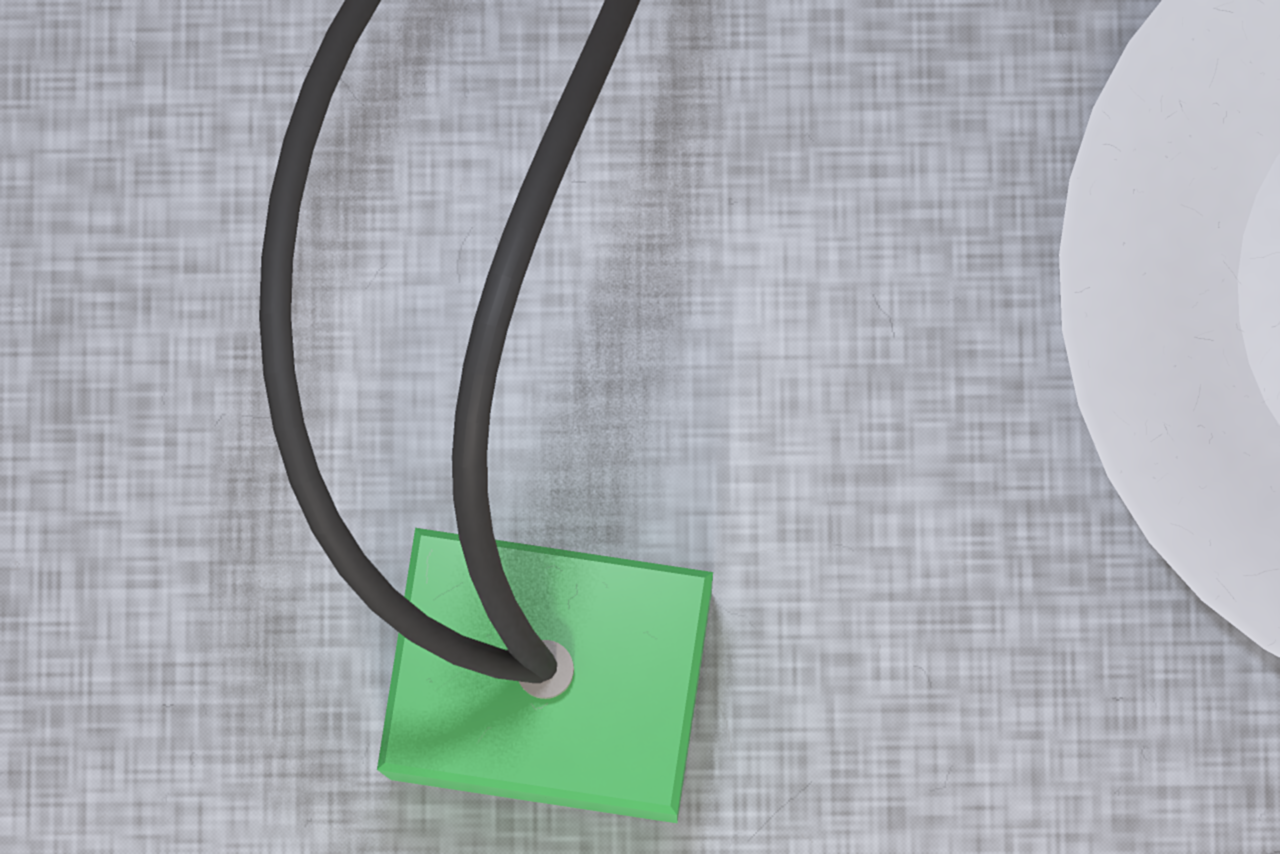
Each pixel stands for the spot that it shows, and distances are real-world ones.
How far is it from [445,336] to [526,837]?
0.453 ft

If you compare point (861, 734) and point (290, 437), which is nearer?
point (290, 437)

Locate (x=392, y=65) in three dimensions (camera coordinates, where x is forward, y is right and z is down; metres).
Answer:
(1.172, -0.068, -0.100)

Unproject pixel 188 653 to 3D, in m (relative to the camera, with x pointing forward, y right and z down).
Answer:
(1.151, -0.122, 0.061)

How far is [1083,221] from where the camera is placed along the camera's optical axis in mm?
1141

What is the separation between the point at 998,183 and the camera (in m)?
1.166

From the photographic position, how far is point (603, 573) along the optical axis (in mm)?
1095

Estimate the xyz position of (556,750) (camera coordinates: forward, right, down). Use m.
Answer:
(1.089, -0.021, 0.083)

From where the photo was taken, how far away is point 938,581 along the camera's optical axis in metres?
1.151

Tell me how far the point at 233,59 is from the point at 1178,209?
0.262m

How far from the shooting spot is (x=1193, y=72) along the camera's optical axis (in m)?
1.152

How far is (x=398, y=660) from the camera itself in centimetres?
109.3

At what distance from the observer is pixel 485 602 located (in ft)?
3.332

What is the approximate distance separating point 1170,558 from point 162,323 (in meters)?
0.281

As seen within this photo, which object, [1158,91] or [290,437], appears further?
[1158,91]

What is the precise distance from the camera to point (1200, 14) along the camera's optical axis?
115.0cm

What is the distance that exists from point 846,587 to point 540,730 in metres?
0.108

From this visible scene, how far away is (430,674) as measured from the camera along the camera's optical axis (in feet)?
3.583

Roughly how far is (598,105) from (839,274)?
81mm

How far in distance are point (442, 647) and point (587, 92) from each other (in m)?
0.145
